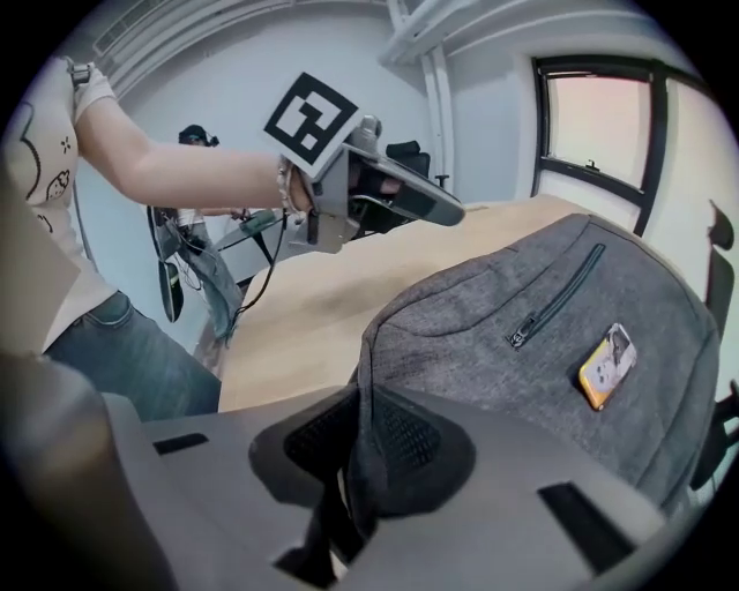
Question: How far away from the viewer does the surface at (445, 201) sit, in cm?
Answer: 13.7 cm

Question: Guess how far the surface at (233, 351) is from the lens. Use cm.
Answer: 22.1 cm

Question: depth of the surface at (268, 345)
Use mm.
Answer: 220 mm

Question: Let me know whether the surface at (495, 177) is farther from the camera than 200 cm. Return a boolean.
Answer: False

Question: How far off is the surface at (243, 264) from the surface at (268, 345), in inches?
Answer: 80.7 in

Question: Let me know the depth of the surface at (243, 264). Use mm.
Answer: 1731 mm

